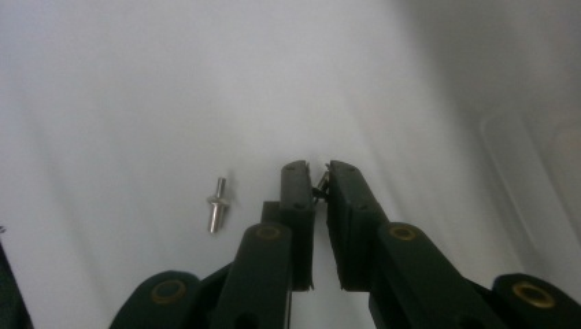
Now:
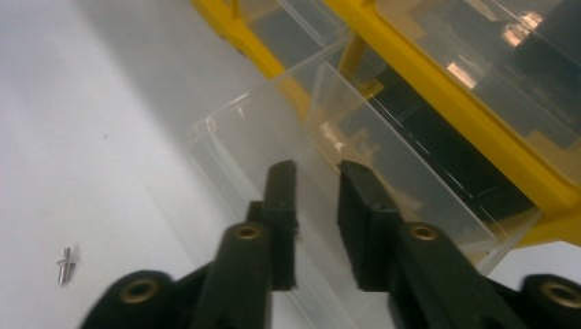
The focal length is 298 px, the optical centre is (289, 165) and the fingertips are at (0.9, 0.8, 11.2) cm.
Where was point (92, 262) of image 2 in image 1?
[250, 204]
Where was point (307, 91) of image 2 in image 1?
out of view
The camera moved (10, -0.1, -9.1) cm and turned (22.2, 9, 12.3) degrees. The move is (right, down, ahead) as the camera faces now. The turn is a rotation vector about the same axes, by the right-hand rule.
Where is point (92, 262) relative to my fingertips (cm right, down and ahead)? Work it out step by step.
In image 1: (250, 204)
Lens distortion: small
Without the rotation = (250, 204) rotated by (-22.2, -9, -12.3) degrees = (216, 353)
Disparity in x = 216 − 92 = 124 px
Pixels from centre = 216 − 289 = -73 px
Depth = (focal length × move right − pixels from centre × move ahead) ÷ disparity = (298 × 10 − (-73) × (-9.1)) ÷ 124 = (2980 − 664.3) ÷ 124 = 2315.7 ÷ 124 = 18.7 cm
Right of the camera = (x − centre x) × depth ÷ focal length = (92 − 289) × 18.7 ÷ 298 = -12.4 cm
Down from the camera = (y − centre y) × depth ÷ focal length = (262 − 165) × 18.7 ÷ 298 = 6.1 cm
From the fingertips = (right, down, depth) − fingertips = (-12.4, 6.1, 18.7) − (0.9, 0.8, 11.2) = (-13.3, 5.3, 7.5) cm
Is that point where the fingertips would close? no
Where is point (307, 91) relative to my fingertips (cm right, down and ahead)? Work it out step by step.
In image 1: out of view, so can't triangulate
Estimated depth ≈ 15.8 cm
Right of the camera = (x − centre x) × depth ÷ focal length = (307 − 289) × 15.8 ÷ 298 = 1.0 cm
Down from the camera = (y − centre y) × depth ÷ focal length = (91 − 165) × 15.8 ÷ 298 = -3.9 cm
From the fingertips = (right, down, depth) − fingertips = (1.0, -3.9, 15.8) − (0.9, 0.8, 11.2) = (0.1, -4.7, 4.6) cm
Is that point where the fingertips would close? no
